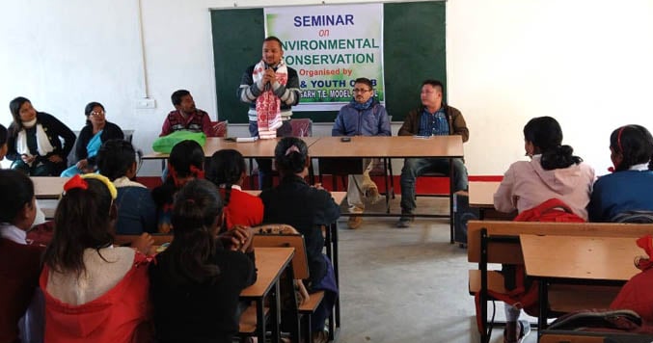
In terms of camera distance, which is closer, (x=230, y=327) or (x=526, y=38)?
(x=230, y=327)

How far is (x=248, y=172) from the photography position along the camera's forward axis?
21.3 ft

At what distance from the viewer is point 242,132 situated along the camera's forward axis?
6811 mm

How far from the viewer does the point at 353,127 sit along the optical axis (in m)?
6.09

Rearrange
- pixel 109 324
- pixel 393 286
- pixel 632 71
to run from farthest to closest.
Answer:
pixel 632 71, pixel 393 286, pixel 109 324

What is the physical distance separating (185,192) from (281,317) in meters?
1.02

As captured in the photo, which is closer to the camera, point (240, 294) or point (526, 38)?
point (240, 294)

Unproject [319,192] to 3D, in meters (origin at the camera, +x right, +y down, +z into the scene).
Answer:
(-0.03, 0.09, 3.05)

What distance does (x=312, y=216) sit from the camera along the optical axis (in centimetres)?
297

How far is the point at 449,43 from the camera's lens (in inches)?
246

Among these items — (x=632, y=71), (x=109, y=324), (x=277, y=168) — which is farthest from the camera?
(x=632, y=71)

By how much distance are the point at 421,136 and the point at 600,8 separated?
79.1 inches

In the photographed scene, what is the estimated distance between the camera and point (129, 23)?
270 inches

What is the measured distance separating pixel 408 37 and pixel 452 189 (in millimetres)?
1804

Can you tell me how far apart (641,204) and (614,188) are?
13cm

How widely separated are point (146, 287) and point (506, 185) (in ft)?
5.91

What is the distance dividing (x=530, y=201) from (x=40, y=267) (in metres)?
2.02

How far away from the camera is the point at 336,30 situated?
21.1 feet

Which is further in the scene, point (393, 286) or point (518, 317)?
point (393, 286)

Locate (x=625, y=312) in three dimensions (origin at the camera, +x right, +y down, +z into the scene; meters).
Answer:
(0.81, 0.38, 1.80)

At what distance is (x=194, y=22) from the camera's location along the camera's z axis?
6.74 meters

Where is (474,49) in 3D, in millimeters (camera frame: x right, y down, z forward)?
(1374, -1136, 6202)

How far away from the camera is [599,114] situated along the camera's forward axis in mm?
6074
